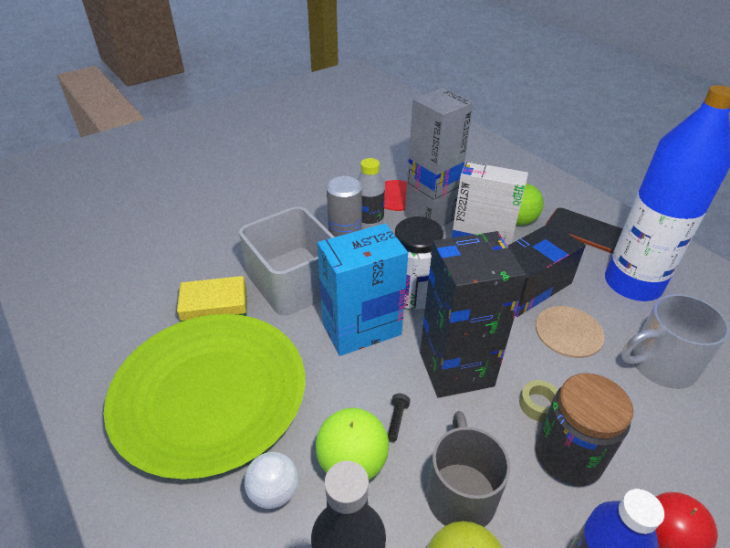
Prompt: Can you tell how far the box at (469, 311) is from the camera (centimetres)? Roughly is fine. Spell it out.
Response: Sixty centimetres.

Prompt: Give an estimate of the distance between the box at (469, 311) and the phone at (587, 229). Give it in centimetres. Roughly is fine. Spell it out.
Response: Forty-five centimetres.

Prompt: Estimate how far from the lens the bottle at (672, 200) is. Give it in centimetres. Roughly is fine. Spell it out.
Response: Seventy-one centimetres.

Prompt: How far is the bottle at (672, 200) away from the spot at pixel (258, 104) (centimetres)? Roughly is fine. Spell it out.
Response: Ninety-three centimetres.

